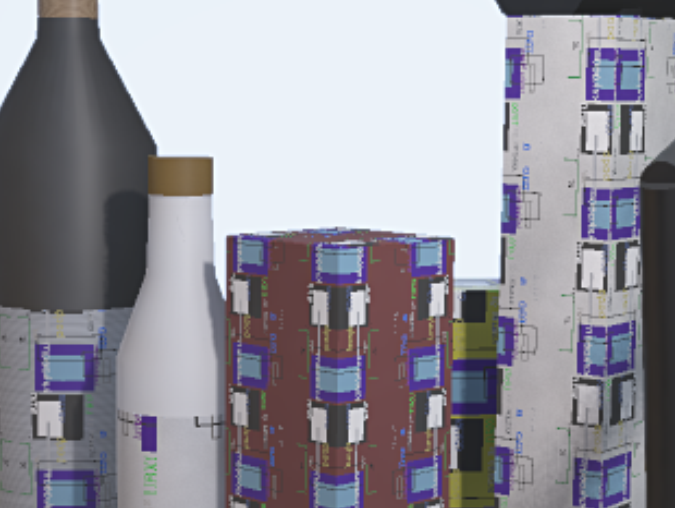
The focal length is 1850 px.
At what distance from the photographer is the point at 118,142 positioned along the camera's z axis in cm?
89.9

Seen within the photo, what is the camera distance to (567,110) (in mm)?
811

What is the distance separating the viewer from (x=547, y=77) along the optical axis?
32.10 inches

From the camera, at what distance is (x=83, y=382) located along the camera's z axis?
0.899 m

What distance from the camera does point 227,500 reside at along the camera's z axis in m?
0.836

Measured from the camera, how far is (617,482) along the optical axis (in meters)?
0.826

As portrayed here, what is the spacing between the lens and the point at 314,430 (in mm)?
792

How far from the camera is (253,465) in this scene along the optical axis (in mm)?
822
